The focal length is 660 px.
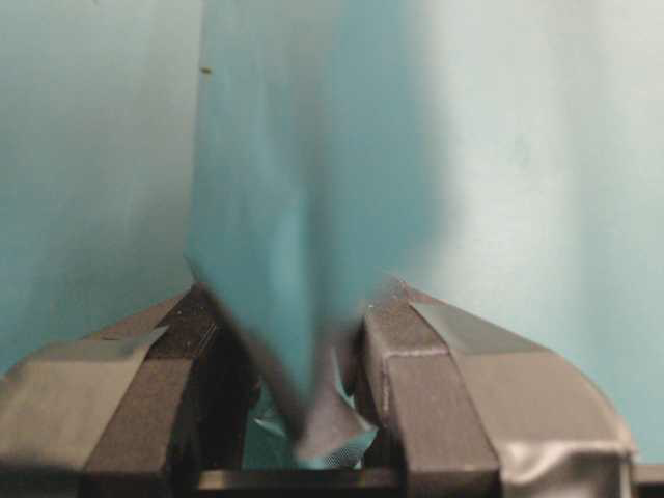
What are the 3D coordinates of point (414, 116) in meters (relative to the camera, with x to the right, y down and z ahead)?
(0.025, -0.034, 0.177)

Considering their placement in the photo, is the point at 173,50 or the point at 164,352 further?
the point at 173,50

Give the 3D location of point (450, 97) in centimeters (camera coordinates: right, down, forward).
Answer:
(3.6, -4.0, 18.0)

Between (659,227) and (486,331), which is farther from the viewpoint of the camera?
(659,227)

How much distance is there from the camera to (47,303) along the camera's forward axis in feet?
0.480

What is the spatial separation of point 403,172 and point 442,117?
18 mm

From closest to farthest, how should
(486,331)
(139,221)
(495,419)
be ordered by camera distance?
(495,419), (486,331), (139,221)

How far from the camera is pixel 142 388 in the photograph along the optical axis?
0.082m

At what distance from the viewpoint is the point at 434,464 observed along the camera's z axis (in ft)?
0.228

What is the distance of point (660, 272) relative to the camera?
16.2 centimetres

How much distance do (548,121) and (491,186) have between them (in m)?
0.027

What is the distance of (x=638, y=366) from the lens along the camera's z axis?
0.152 metres

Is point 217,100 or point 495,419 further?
point 217,100

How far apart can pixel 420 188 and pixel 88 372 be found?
0.108 metres

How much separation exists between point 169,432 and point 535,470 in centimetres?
4.0

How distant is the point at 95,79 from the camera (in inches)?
6.82

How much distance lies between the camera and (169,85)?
17.4 centimetres

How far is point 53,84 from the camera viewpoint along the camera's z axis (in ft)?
0.562

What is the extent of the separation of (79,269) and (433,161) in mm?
91

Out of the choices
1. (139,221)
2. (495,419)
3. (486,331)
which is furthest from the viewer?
(139,221)

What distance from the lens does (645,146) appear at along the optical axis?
0.178 metres

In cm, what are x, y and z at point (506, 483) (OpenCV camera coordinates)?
(1.9, 2.4, 6.7)
